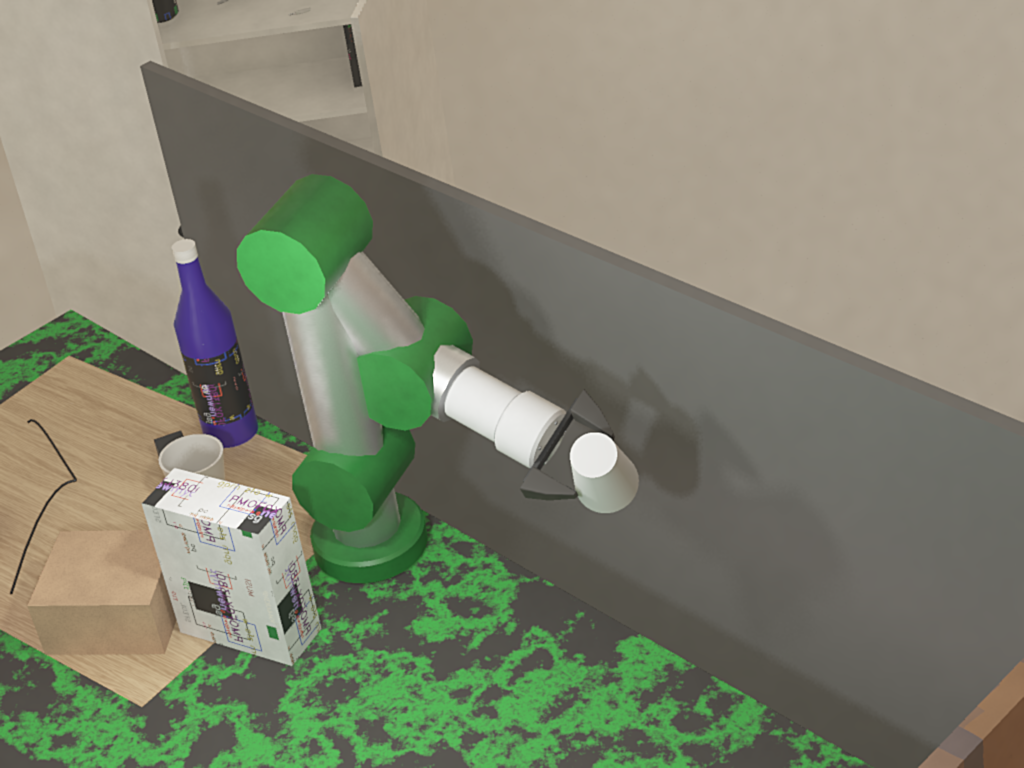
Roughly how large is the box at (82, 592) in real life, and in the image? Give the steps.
Actual size ≈ 15.8 cm
Edge pixels: (33, 593), (167, 591)
Size in pixels = √((167 - 33)² + (593 - 591)²) = 134 px
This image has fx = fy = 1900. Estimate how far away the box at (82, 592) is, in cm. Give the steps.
Distance from the camera = focal length × actual size / size in pixels = 1900 × 15.8 / 134 = 224.0 cm
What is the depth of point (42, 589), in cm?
224.5
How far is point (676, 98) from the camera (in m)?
4.888
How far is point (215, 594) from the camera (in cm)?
219.6
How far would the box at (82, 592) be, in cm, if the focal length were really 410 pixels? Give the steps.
Distance from the camera = focal length × actual size / size in pixels = 410 × 15.8 / 134 = 48.3 cm
